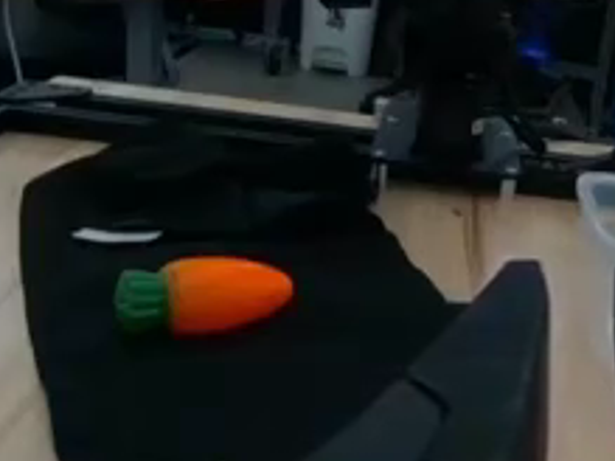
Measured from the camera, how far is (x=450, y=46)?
0.724m

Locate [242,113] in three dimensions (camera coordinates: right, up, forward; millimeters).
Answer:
(-56, 109, 869)

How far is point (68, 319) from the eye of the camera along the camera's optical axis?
20.32 inches

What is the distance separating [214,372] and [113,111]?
43.4 centimetres

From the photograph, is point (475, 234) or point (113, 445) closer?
point (113, 445)

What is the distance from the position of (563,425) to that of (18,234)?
1.188 ft

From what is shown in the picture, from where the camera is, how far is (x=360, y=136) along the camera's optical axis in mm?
820

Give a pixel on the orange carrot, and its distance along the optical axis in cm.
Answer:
(209, 296), 50.2 cm

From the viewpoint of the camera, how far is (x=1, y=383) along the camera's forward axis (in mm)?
463

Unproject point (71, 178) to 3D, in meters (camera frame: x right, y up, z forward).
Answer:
(-0.156, 0.037, 0.667)

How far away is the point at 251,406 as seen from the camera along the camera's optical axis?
0.444 m

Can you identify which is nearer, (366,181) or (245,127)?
(366,181)

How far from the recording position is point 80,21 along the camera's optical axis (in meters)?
2.758

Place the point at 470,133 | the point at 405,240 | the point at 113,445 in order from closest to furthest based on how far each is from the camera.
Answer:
the point at 113,445 → the point at 405,240 → the point at 470,133

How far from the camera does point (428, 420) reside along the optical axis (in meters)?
0.068

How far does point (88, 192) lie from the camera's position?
657 millimetres

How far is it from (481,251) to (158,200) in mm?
222

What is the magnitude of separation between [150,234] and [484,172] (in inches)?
10.98
